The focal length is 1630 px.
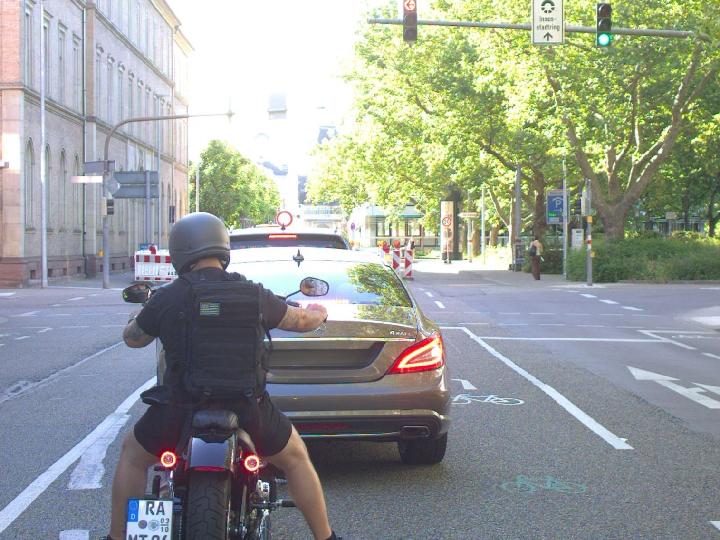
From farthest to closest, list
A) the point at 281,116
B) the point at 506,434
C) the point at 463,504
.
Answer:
the point at 281,116 → the point at 506,434 → the point at 463,504

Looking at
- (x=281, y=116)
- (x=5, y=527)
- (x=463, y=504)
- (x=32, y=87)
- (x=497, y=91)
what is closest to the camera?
(x=5, y=527)

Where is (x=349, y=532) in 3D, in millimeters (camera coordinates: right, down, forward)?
(-57, 1345, 8418)

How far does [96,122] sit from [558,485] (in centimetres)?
5134

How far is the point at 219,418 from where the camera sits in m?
6.81

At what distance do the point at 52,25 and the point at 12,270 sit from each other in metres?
8.17

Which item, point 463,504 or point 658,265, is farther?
point 658,265

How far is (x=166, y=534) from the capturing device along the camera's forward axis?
20.5 ft

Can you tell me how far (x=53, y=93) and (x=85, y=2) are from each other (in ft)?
25.6

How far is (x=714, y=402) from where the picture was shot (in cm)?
1555

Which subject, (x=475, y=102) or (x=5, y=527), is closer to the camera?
(x=5, y=527)

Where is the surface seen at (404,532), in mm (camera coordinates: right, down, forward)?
(232, 1363, 8534)

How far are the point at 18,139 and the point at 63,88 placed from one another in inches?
232

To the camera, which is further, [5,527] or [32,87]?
[32,87]

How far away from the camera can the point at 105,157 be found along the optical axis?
6058 cm

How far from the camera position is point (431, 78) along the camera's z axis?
75.5m

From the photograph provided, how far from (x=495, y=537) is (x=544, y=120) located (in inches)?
1917

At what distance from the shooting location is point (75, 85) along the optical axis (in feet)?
184

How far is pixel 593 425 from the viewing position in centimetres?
1334

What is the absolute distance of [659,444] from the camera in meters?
12.2

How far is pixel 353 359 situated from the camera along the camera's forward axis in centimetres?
972

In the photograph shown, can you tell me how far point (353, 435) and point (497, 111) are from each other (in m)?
60.9

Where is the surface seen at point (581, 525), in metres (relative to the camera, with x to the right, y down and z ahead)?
(1.18, 1.34, 8.65)
